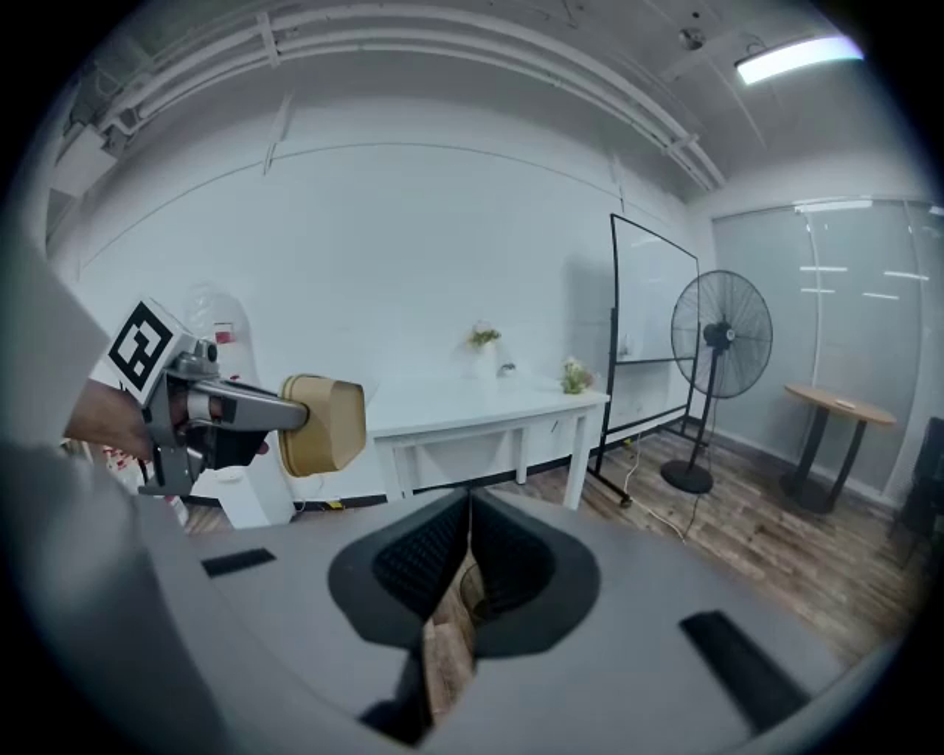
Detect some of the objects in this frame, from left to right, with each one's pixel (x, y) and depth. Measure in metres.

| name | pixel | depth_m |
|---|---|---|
| white table | [404, 418] | 0.644 |
| potted flower | [483, 339] | 1.114 |
| flower in white vase | [483, 333] | 1.090 |
| potted flower | [575, 379] | 0.832 |
| whiteboard | [652, 272] | 1.175 |

